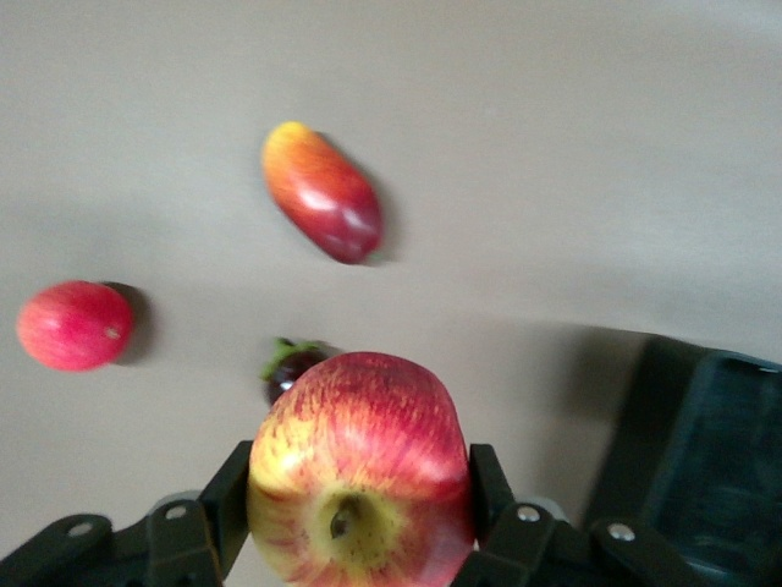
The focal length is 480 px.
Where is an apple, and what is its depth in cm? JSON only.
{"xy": [359, 479], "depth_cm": 12.4}
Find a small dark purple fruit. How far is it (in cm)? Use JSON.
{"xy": [291, 360], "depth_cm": 37.6}
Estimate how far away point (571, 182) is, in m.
0.38
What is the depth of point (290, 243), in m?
0.41
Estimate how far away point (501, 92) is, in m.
0.38
